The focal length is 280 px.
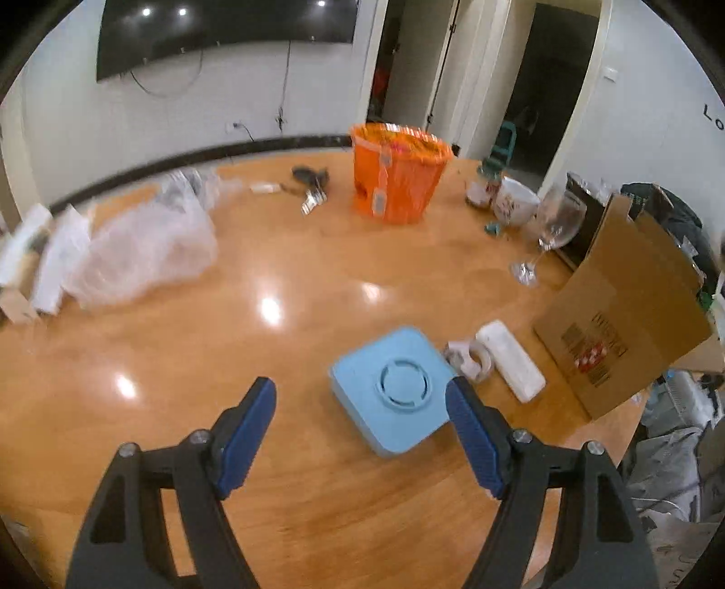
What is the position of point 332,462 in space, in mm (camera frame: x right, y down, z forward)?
(-20, 107, 169)

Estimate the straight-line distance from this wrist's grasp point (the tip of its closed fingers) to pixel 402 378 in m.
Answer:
0.068

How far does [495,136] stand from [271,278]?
104.70 inches

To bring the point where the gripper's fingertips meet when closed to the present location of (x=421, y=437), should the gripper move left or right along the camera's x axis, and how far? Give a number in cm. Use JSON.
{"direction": "right", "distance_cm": 3.9}

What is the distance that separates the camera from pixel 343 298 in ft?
0.868

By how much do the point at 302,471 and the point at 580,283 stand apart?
28.7 cm

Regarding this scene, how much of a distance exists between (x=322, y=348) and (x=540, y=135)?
4169 mm

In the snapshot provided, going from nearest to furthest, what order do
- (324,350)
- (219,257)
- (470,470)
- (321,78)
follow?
1. (470,470)
2. (324,350)
3. (219,257)
4. (321,78)

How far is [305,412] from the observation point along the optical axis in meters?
0.190

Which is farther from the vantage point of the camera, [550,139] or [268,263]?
[550,139]

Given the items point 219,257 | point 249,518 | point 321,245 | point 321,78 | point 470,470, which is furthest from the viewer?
point 321,78

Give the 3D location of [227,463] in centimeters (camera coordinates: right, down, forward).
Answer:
(-3.8, 4.4, 6.3)

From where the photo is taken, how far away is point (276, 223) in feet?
1.077

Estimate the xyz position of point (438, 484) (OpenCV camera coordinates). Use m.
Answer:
(0.055, 0.128, 0.166)

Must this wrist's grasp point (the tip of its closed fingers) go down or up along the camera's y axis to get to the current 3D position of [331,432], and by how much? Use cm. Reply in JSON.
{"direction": "down", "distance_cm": 5.5}

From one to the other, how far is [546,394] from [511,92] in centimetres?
265.7

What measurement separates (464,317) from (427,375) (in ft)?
0.350

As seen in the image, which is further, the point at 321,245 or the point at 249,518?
the point at 321,245

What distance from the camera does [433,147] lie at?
323 mm

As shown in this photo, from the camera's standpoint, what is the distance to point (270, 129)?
1484mm

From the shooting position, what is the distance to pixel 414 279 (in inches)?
11.73

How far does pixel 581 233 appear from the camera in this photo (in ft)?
1.109

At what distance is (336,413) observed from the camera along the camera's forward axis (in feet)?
0.632

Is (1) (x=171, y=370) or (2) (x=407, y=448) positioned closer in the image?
(2) (x=407, y=448)

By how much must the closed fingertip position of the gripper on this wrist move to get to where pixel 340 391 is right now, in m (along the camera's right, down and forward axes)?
(-0.014, 0.023, 0.054)

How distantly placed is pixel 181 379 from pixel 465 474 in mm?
235

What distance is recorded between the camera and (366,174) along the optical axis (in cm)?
31.6
